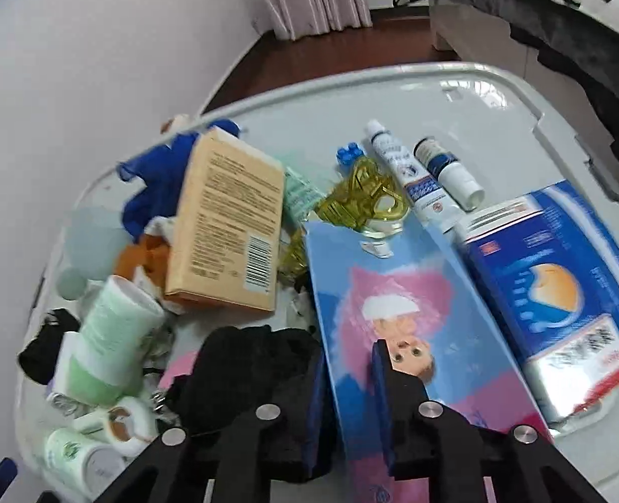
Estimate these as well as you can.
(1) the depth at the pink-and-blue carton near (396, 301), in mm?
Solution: That's 144 millimeters.
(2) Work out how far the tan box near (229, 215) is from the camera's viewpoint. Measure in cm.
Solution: Maybe 18.0 centimeters.
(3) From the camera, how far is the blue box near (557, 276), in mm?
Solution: The camera is 115 millimeters from the blue box near (557, 276).
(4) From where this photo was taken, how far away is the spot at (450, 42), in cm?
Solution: Close to 89.3 centimeters.
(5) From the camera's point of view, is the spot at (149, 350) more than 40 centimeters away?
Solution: No.
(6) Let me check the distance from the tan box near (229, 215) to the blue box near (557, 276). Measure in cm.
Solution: Somewhere around 18.2 centimeters.
